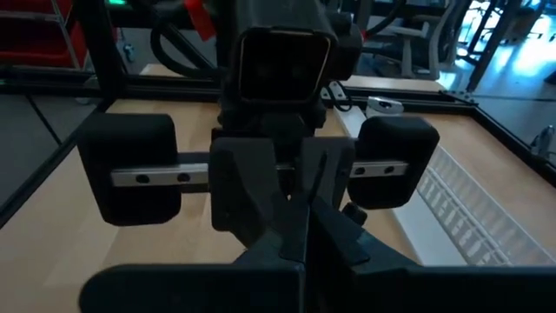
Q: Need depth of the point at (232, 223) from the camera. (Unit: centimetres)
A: 14.5 centimetres.
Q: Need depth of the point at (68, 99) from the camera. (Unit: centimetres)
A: 51.7 centimetres.
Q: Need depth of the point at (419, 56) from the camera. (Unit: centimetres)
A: 190.2 centimetres.
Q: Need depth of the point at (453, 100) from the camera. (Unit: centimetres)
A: 61.1 centimetres.
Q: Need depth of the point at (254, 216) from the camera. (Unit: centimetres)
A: 12.8 centimetres.
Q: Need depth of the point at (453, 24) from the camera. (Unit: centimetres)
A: 181.8 centimetres.
